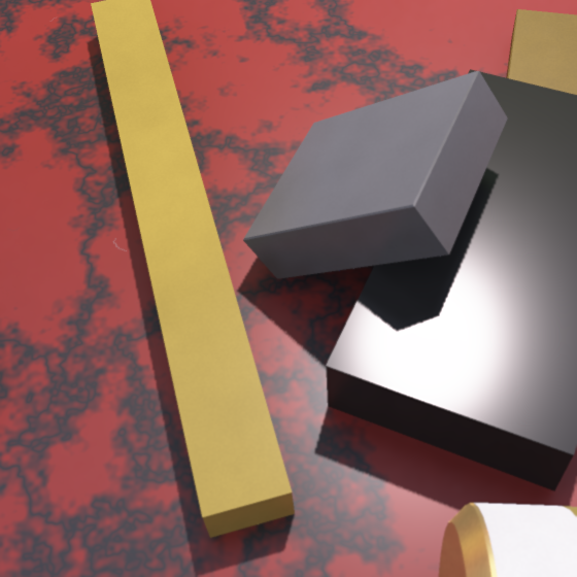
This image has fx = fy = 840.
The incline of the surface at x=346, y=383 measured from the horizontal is 90°.
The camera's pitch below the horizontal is 54°.
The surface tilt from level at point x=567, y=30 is 0°.
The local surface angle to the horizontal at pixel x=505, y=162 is 0°.
